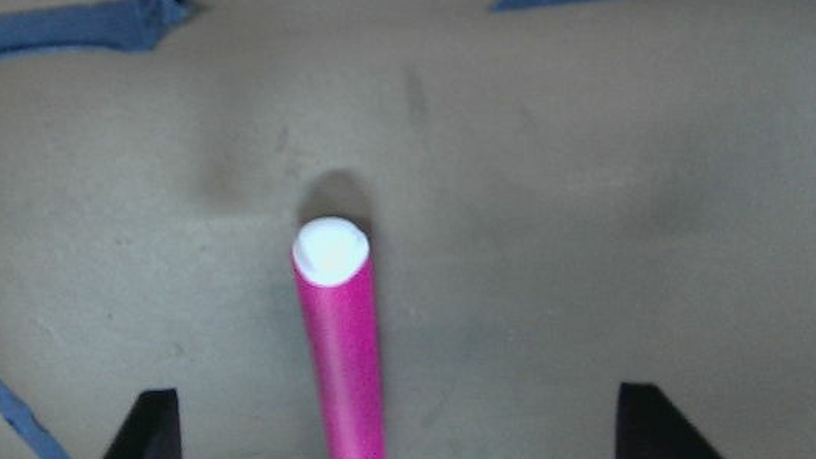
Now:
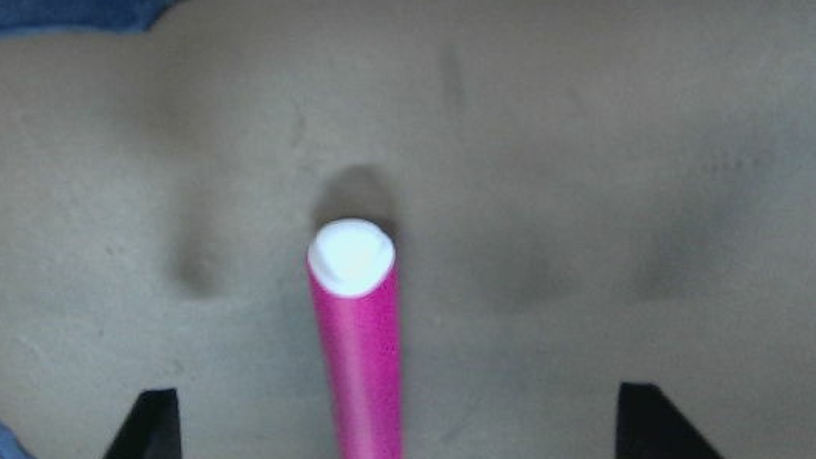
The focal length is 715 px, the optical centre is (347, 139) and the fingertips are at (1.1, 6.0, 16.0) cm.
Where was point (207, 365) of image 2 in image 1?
[205, 348]
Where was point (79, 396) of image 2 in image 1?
[89, 374]
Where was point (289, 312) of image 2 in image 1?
[278, 300]
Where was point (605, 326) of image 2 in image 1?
[566, 318]
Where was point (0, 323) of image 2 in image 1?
[20, 305]
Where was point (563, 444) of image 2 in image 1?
[534, 431]
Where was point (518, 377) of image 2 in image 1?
[489, 366]
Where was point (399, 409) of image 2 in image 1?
[378, 393]
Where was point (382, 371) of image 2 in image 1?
[360, 357]
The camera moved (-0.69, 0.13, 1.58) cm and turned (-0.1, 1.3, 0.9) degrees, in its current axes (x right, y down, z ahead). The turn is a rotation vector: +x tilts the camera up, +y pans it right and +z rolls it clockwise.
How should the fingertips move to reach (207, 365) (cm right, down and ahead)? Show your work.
In image 1: (205, 348)
Lens distortion: small
Without the rotation = (205, 348) rotated by (0.1, -1.3, -0.9) degrees = (191, 350)
Disparity in x = 191 - 207 = -16 px
Pixels from centre = 191 - 347 = -156 px
Depth = (focal length * move right - pixels from centre * move ahead) / disparity = (715 * (-0.69) - (-156) * 1.58) / (-16) = (-493.35 - (-246.48)) / (-16) = -246.87 / (-16) = 15.4 cm
Right of the camera = (x - centre x) * depth / focal length = (207 - 347) * 15.4 / 715 = -3.0 cm
Down from the camera = (y - centre y) * depth / focal length = (365 - 139) * 15.4 / 715 = 4.9 cm
Offset = (right, down, depth) - fingertips = (-3.0, 4.9, 15.4) - (1.1, 6.0, 16.0) = (-4.1, -1.1, -0.6) cm
Between the fingers? maybe
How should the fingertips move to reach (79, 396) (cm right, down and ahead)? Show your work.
In image 1: (89, 374)
Lens distortion: small
Without the rotation = (89, 374) rotated by (0.1, -1.3, -0.9) degrees = (74, 379)
Disparity in y = 379 - 396 = -17 px
Pixels from centre = 379 - 139 = 240 px
Depth = (focal length * move down - pixels from centre * move ahead) / disparity = (715 * 0.13 - 240 * 1.58) / (-17) = (92.95 - 379.2) / (-17) = -286.25 / (-17) = 16.8 cm
Right of the camera = (x - centre x) * depth / focal length = (79 - 347) * 16.8 / 715 = -6.3 cm
Down from the camera = (y - centre y) * depth / focal length = (396 - 139) * 16.8 / 715 = 6.0 cm
Offset = (right, down, depth) - fingertips = (-6.3, 6.0, 16.8) - (1.1, 6.0, 16.0) = (-7.4, 0.0, 0.8) cm
Between the fingers? no
